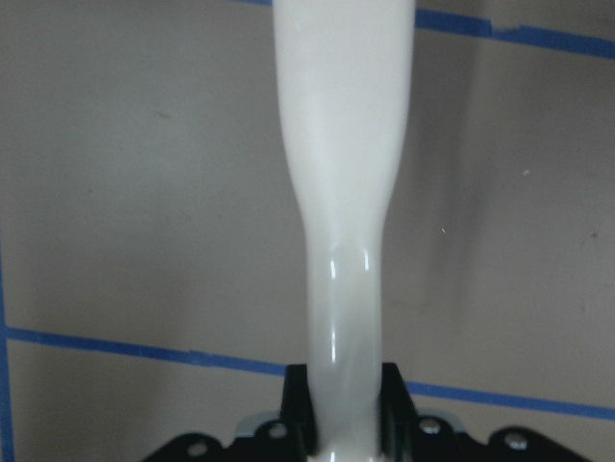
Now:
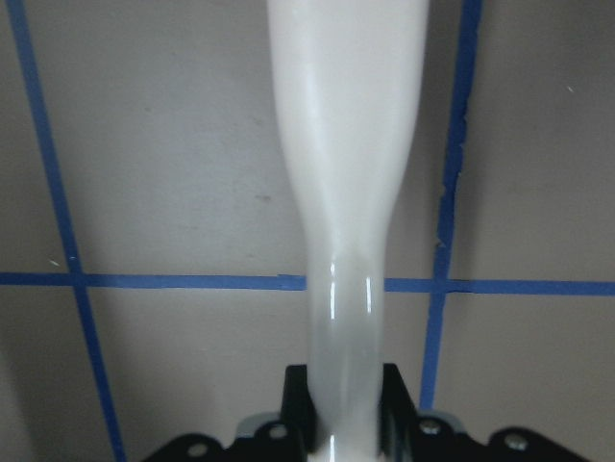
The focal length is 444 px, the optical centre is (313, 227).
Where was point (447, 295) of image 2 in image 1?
hidden
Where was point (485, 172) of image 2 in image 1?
hidden
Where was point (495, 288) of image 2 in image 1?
hidden
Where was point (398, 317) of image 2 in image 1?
hidden
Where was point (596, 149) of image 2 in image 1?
[461, 279]
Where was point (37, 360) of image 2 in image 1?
out of view
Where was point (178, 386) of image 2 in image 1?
[77, 441]
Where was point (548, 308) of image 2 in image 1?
[417, 404]
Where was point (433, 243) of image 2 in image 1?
hidden
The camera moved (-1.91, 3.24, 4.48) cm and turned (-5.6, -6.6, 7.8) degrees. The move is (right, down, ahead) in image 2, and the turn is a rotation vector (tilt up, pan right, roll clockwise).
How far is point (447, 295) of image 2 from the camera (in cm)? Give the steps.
In image 1: hidden, so can't triangulate
Depth by eye ≈ 28.0 cm
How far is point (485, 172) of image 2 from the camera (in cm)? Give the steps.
In image 1: hidden, so can't triangulate
Depth by eye ≈ 24.9 cm
